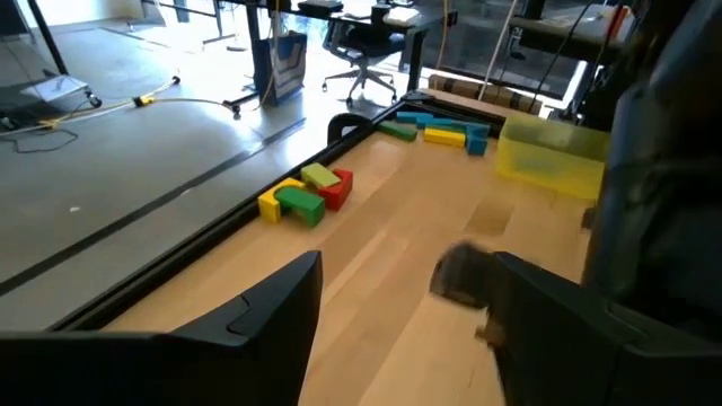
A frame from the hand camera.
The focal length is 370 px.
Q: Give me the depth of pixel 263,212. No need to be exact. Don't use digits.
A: forty-eight centimetres
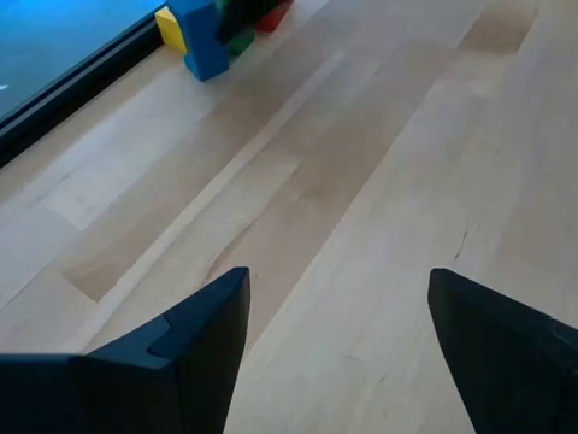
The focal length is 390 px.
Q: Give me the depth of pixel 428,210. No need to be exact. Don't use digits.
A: twenty-six centimetres
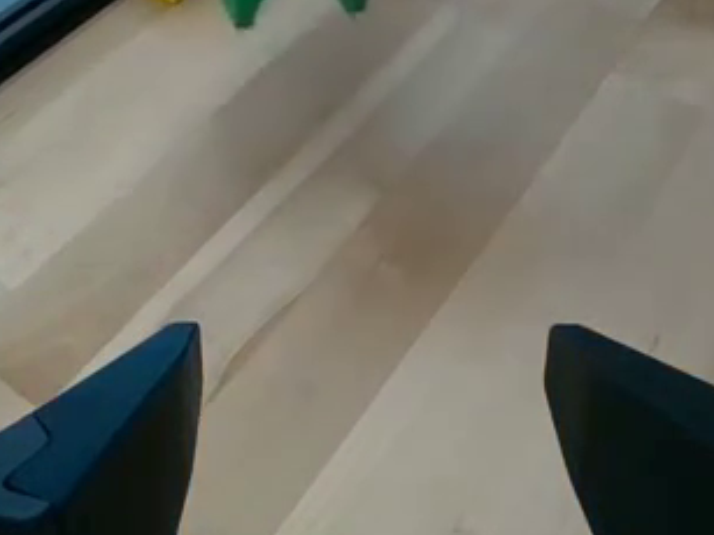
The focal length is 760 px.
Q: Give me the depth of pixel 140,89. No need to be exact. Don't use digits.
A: thirty-six centimetres
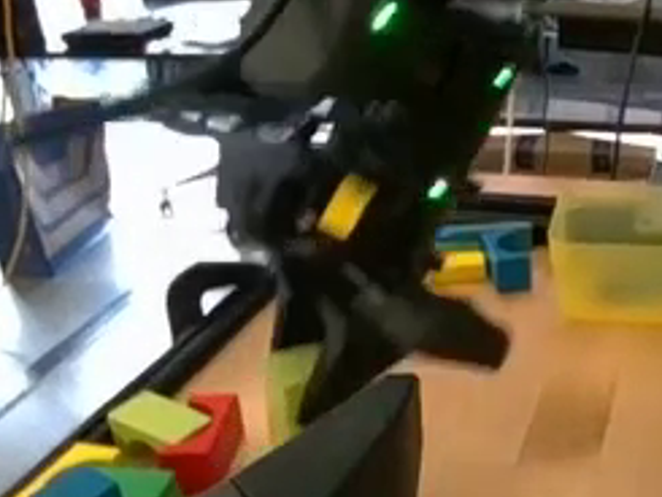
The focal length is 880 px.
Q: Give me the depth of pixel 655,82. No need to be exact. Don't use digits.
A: one hundred eleven centimetres
